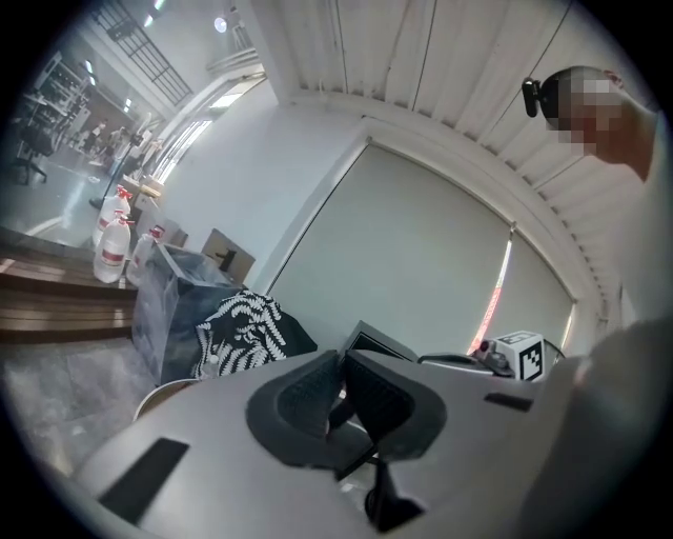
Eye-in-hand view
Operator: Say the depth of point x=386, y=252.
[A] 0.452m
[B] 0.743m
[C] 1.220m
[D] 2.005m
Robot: [C]
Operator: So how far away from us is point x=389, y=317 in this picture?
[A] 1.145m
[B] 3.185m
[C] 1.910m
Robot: [A]
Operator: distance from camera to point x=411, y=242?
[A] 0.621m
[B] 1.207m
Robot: [B]
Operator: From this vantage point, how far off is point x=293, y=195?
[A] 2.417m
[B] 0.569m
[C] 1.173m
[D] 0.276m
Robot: [C]
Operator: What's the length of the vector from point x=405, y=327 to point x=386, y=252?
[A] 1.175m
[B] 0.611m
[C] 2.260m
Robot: [B]
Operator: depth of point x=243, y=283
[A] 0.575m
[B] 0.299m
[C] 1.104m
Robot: [C]
